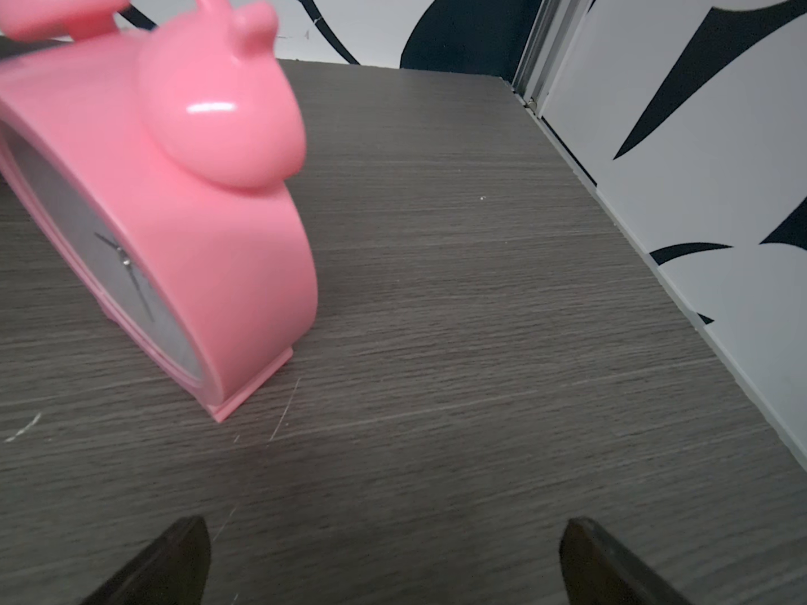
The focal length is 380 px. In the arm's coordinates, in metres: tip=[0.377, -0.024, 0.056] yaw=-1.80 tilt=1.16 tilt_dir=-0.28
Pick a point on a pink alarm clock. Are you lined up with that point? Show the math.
Pink alarm clock: at (142, 132)
Spot straight below the gripper: (382, 567)
Gap right in the image ≈ -0.068 m
Gap up in the image ≈ 0.065 m
Image right, in the arm's axes = (cos(yaw), sin(yaw)) = (cos(-1.80), sin(-1.80)) = (-0.227, -0.974)
Image up, in the arm's axes = (-sin(yaw), cos(yaw)) = (0.974, -0.227)
Move = gap right × image right + gap up × image up = -0.068 × (-0.227, -0.974) + 0.065 × (0.974, -0.227) = (0.079, 0.051) m
Goal = tip + move = (0.377, -0.024) + (0.079, 0.051) = (0.456, 0.027) m
Length of the move = √(0.079² + 0.051²) = 0.094 m
Lined up (within 0.02 m)? 0.094 ≥ 0.02, so no
